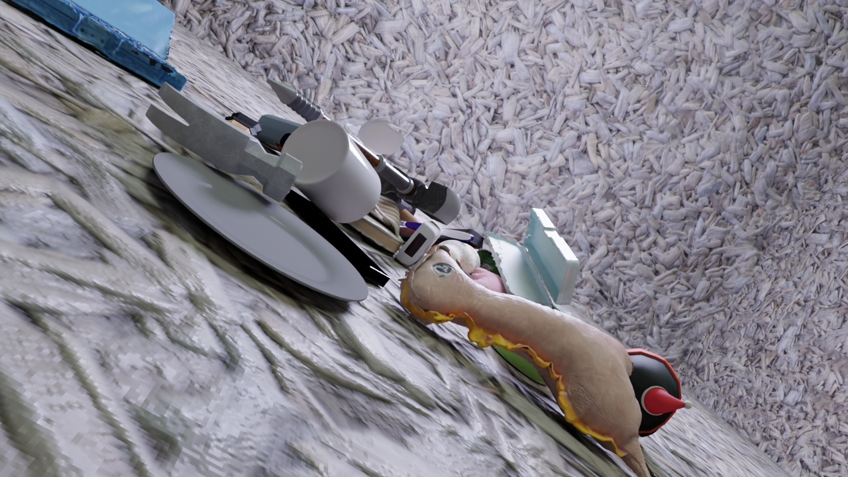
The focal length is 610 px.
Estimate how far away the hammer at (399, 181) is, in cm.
75.5
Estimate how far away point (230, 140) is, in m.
0.617
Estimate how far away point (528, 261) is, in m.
0.817
